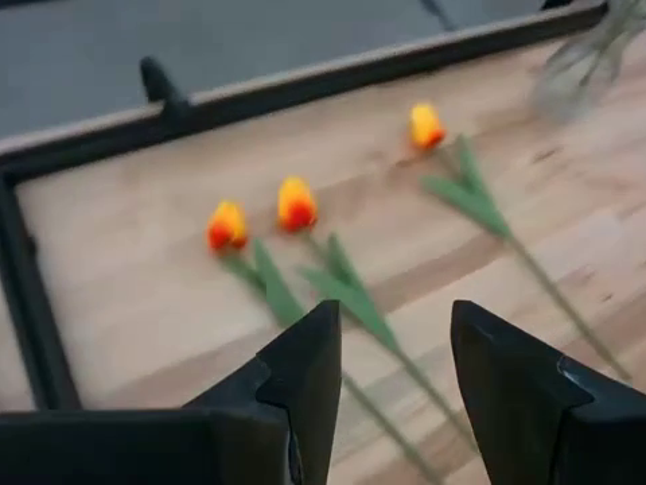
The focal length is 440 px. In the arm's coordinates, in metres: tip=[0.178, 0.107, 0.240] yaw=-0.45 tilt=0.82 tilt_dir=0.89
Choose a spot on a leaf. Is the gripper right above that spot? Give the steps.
Leaf: pixel (333, 288)
Where the gripper would land: (293, 409)
Gap right in the picture ~ 0.025 m
Gap up in the picture ~ 0.095 m
Picture right, in the arm's axes = (cos(yaw), sin(yaw)) = (cos(-0.45), sin(-0.45)) = (0.900, -0.435)
Picture up, in the arm's axes = (-sin(yaw), cos(yaw)) = (0.435, 0.900)
Move = gap right * picture right + gap up * picture up = 0.025 * (0.900, -0.435) + 0.095 * (0.435, 0.900) = (0.064, 0.075) m
Target = tip + move = (0.178, 0.107) + (0.064, 0.075) = (0.242, 0.182) m
Distance to move = sqrt(0.064**2 + 0.075**2) = 0.099 m
Lined up (within 0.02 m)? 0.099 >= 0.02, so no
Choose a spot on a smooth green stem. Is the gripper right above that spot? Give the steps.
Smooth green stem: pixel (396, 437)
Where the gripper would land: (293, 409)
Gap right in the picture ~ 0.080 m
Gap up in the picture ~ -0.018 m
Picture right, in the arm's axes = (cos(yaw), sin(yaw)) = (cos(-0.45), sin(-0.45)) = (0.900, -0.435)
Picture up, in the arm's axes = (-sin(yaw), cos(yaw)) = (0.435, 0.900)
Move = gap right * picture right + gap up * picture up = 0.080 * (0.900, -0.435) + (-0.018) * (0.435, 0.900) = (0.064, -0.051) m
Target = tip + move = (0.178, 0.107) + (0.064, -0.051) = (0.242, 0.056) m
Distance to move = sqrt(0.064**2 + (-0.051)**2) = 0.082 m
Lined up (within 0.02 m)? 0.082 >= 0.02, so no
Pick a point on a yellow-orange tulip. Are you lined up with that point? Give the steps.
Yellow-orange tulip: pixel (296, 204)
Where the gripper would land: (293, 409)
Gap right in the picture ~ -0.012 m
Gap up in the picture ~ 0.160 m
Picture right, in the arm's axes = (cos(yaw), sin(yaw)) = (cos(-0.45), sin(-0.45)) = (0.900, -0.435)
Picture up, in the arm's axes = (-sin(yaw), cos(yaw)) = (0.435, 0.900)
Move = gap right * picture right + gap up * picture up = -0.012 * (0.900, -0.435) + 0.160 * (0.435, 0.900) = (0.059, 0.149) m
Target = tip + move = (0.178, 0.107) + (0.059, 0.149) = (0.237, 0.256) m
Distance to move = sqrt(0.059**2 + 0.149**2) = 0.160 m
Lined up (within 0.02 m)? 0.160 >= 0.02, so no
